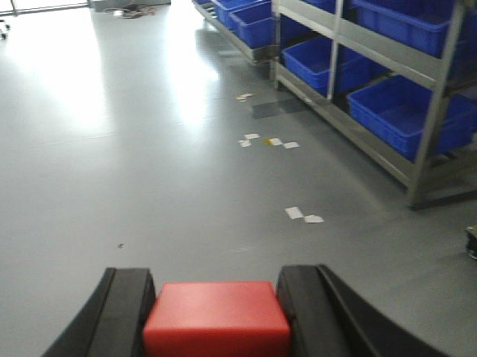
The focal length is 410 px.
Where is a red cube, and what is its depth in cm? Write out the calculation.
Position in the image: (215, 334)
Edge pixels: (144, 337), (289, 337)
Span in the image = 289 - 144 = 145 px
Actual span ~ 3.4 cm
Depth = focal length * actual span / span in the image = 410 * 3.4 / 145 = 9.6 cm
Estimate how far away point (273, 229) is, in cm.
155.9
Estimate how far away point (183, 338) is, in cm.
9.5
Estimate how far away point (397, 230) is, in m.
1.524
